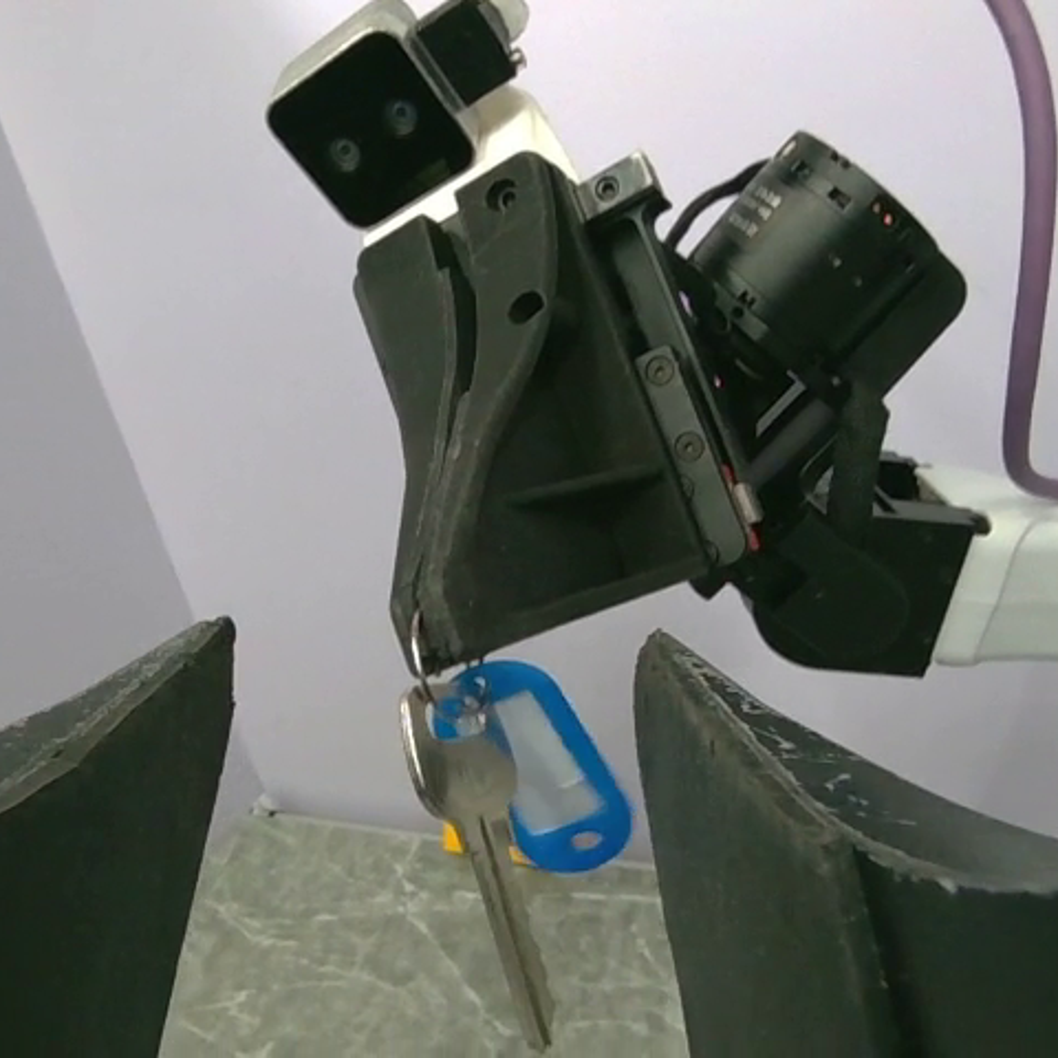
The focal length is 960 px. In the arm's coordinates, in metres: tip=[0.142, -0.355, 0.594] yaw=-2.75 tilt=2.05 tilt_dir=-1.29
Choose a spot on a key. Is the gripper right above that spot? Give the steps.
Key: pixel (463, 776)
Spot straight below the gripper: (454, 729)
Offset right in the picture ≈ 0.000 m
Offset up in the picture ≈ 0.000 m
Picture right, in the arm's axes = (cos(yaw), sin(yaw)) = (cos(-2.75), sin(-2.75)) = (-0.924, -0.382)
Picture up, in the arm's axes = (-sin(yaw), cos(yaw)) = (0.382, -0.924)
Move = offset right × picture right + offset up × picture up = 0.000 × (-0.924, -0.382) + 0.000 × (0.382, -0.924) = (0.000, 0.000) m
New position = tip + move = (0.142, -0.355) + (0.000, 0.000) = (0.142, -0.355) m
Distance to move = √(0.000² + 0.000²) = 0.000 m
Lined up (within 0.02 m)? 0.000 < 0.02, so yes
